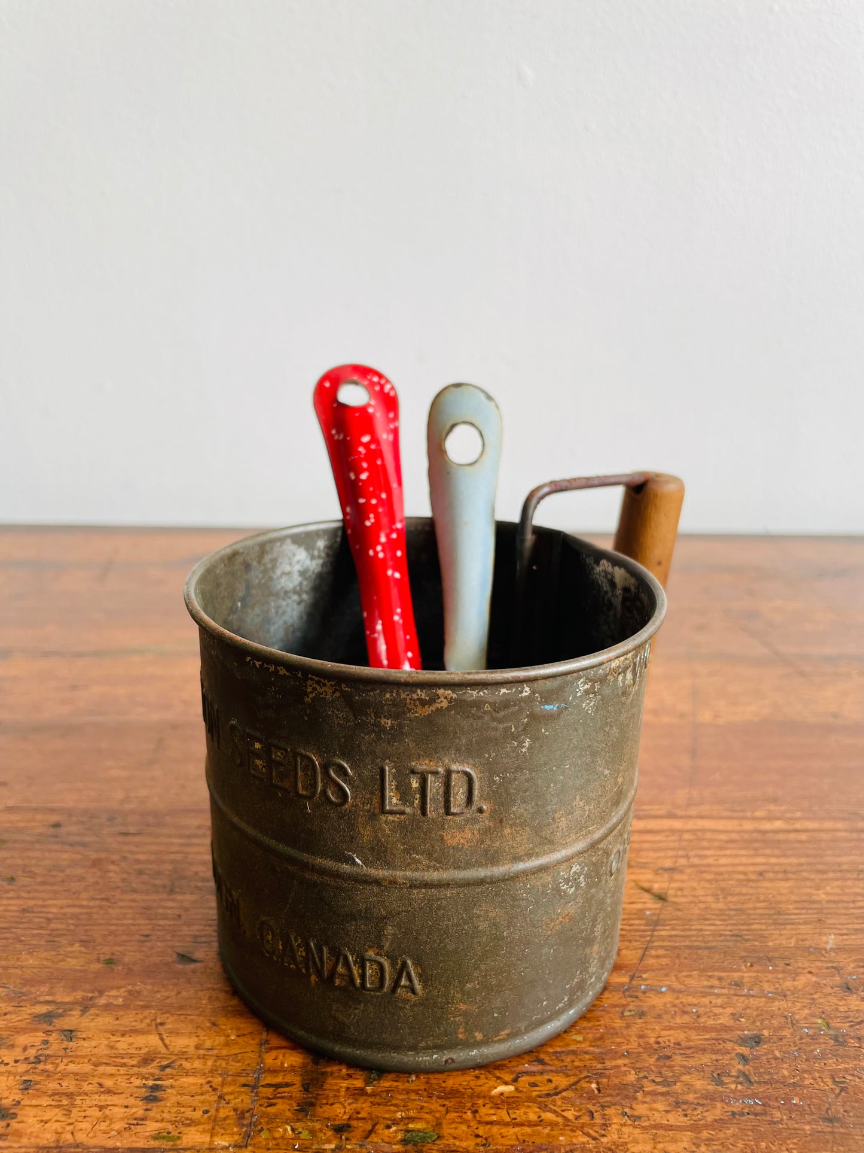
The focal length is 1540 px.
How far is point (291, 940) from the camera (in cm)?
32.2
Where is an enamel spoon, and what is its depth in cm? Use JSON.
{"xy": [464, 520], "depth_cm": 36.2}
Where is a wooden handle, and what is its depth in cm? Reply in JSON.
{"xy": [651, 522], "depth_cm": 36.7}
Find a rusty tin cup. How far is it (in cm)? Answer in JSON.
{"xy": [421, 796], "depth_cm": 30.2}
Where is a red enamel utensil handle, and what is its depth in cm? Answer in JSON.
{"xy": [371, 507], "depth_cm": 35.5}
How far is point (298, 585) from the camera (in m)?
0.382
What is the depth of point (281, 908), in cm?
32.1
